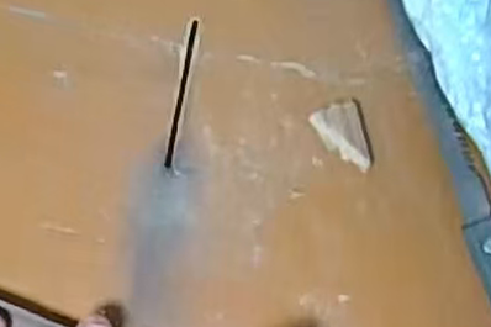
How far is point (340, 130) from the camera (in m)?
0.407
